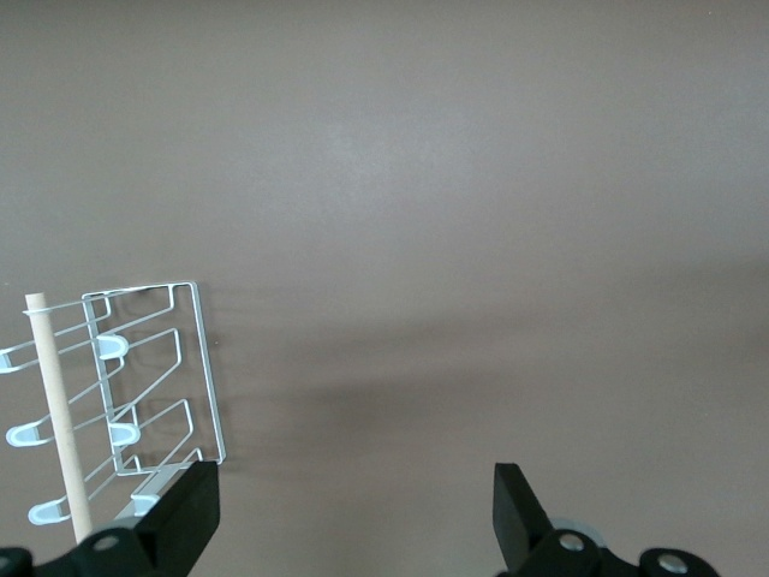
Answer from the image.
Query: What direction, left or right, puts the gripper in line with the pale wooden dowel?
Result: left
Query: How much up-down offset separates the pale wooden dowel from the TCP's approach line in the tool frame in millimeters? A rough figure will do.
Result: up 38 millimeters
Query: Tool tip moves 100 millimeters along its heading. Still short of the pale wooden dowel afterwards? Write 1 for yes and 0 for no.
Result: 1
